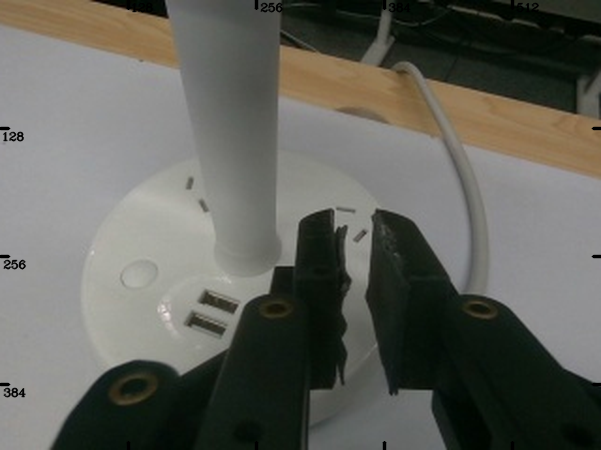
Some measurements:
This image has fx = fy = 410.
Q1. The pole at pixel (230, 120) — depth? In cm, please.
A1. 9.6 centimeters

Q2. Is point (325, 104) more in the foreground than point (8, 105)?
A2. Nope

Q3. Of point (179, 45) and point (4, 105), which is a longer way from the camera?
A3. Point (4, 105)

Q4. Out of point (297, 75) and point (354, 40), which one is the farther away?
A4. Point (354, 40)

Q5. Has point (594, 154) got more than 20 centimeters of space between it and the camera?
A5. Yep

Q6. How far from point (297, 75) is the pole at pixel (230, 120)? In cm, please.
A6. 23.9 centimeters

